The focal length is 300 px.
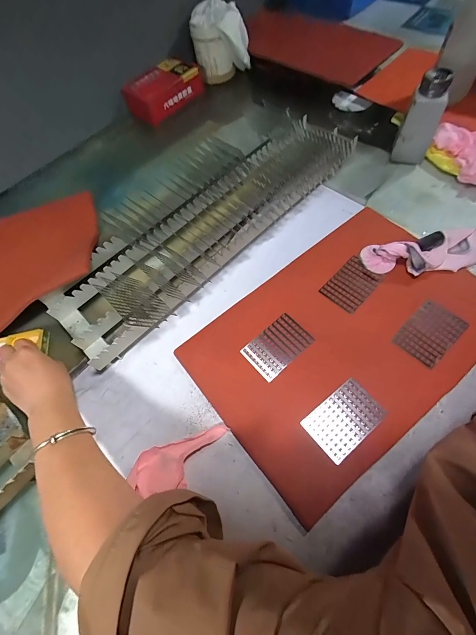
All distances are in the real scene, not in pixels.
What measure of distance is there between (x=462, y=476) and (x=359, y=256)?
1.034ft

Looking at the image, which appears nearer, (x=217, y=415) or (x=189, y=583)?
(x=189, y=583)

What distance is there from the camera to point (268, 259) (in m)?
0.488

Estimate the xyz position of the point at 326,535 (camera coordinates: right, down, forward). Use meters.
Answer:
(0.092, 0.228, 0.311)

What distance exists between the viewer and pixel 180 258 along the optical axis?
44.7 centimetres

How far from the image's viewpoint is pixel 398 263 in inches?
17.10

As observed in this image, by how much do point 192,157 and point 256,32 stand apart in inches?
24.42

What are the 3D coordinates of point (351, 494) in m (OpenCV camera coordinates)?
(0.124, 0.192, 0.324)

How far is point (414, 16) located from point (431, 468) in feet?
3.273

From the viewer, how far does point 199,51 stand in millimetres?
719

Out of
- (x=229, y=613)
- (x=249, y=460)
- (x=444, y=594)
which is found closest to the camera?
(x=444, y=594)

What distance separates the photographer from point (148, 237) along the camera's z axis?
1.576 ft

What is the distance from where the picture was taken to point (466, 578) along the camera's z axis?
13.9 centimetres

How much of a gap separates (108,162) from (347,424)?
704 millimetres

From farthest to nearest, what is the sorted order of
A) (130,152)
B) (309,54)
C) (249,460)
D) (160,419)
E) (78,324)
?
(309,54)
(130,152)
(78,324)
(160,419)
(249,460)

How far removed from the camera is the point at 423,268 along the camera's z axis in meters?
0.413

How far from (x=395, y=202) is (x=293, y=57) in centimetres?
79.9

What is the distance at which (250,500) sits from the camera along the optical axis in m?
0.335

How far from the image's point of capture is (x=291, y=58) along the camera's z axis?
969 mm

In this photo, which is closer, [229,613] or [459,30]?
[229,613]

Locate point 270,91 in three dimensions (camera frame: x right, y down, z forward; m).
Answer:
(0.080, -0.551, 0.727)

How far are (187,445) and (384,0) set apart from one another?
3.480 feet
